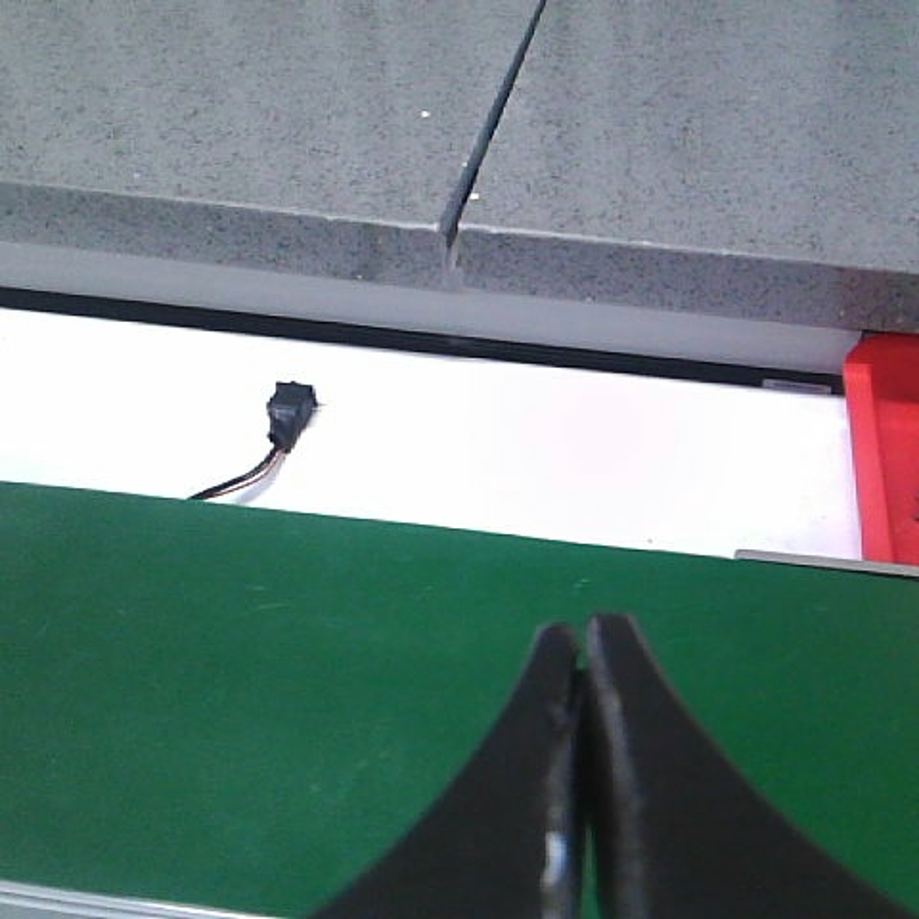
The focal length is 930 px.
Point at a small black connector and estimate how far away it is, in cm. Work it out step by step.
Location: (290, 410)
Edge pixels: (273, 442), (301, 386)
Apparent span = sqrt((301 - 273)^2 + (442 - 386)^2) = 63 px
Actual span ≈ 3.4 cm
Depth = focal length * actual span / apparent span = 930 * 3.4 / 63 = 50.2 cm
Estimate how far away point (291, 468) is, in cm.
47.7
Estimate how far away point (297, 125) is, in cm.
52.4
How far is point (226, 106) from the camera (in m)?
0.53
